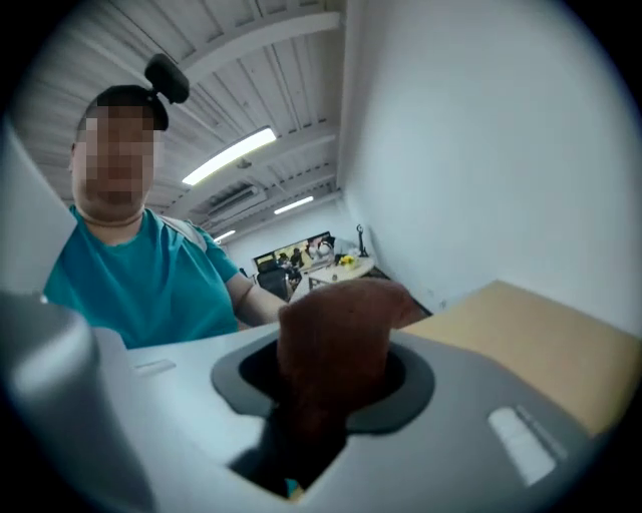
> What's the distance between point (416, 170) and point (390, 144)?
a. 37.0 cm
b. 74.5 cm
a. 37.0 cm
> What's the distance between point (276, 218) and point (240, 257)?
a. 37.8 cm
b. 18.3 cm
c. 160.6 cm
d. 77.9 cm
c. 160.6 cm
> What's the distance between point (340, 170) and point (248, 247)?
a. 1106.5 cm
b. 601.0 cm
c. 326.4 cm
c. 326.4 cm
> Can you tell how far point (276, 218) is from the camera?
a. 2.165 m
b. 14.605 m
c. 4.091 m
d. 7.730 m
c. 4.091 m
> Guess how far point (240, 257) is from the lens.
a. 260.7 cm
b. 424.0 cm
b. 424.0 cm
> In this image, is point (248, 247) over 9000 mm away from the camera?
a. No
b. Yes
a. No
